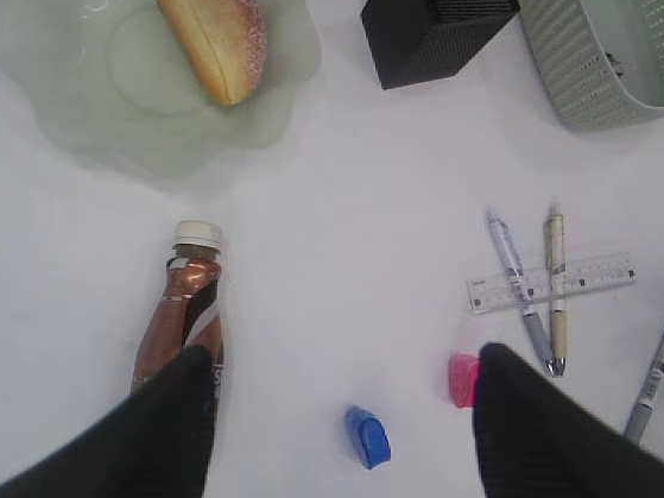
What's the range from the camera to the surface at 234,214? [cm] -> I'd say 45.2 centimeters.
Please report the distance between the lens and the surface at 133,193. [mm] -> The depth is 438 millimeters.
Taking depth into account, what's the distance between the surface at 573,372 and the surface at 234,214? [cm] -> Around 31.1 centimeters, point to point.
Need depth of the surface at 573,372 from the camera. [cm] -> Roughly 49.8 centimeters.
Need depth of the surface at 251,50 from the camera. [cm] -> Approximately 41.8 centimeters.
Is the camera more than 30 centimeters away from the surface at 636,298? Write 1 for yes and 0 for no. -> 1
